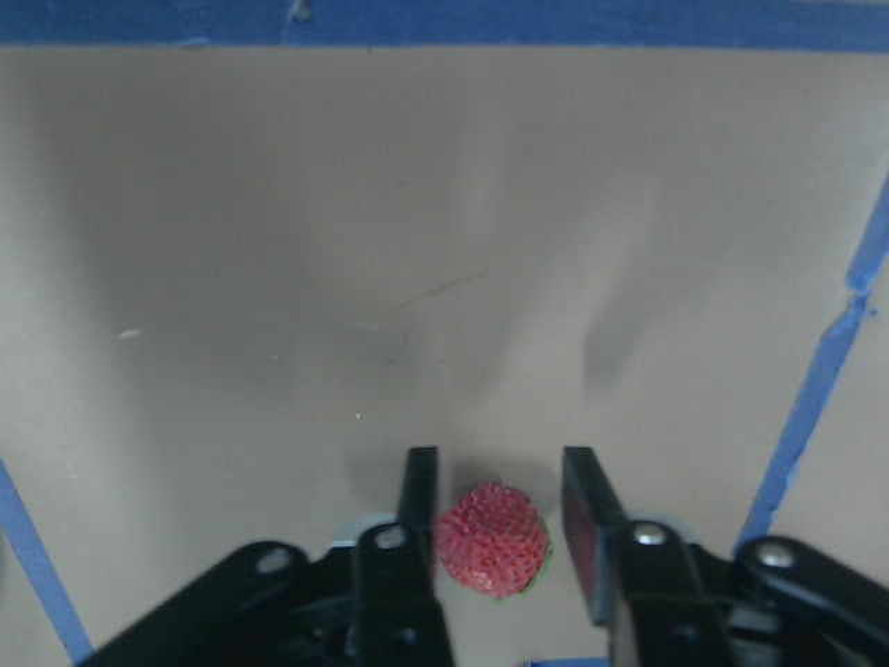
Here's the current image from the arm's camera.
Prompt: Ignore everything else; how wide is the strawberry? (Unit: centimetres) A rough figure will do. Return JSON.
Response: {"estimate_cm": 3}

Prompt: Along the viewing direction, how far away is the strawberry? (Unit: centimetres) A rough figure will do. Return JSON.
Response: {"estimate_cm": 17}

